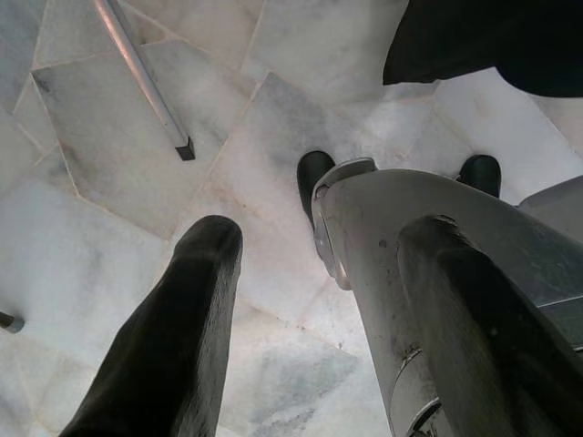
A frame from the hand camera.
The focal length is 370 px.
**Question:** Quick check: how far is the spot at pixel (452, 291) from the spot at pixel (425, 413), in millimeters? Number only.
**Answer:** 38

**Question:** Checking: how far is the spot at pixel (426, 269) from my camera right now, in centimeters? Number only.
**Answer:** 8.4

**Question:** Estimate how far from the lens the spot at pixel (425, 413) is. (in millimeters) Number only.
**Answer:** 89

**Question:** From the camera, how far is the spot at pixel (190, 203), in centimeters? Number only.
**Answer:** 58.4

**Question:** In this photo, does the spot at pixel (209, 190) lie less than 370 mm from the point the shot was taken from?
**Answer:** no

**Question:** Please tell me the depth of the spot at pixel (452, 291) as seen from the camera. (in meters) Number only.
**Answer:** 0.071

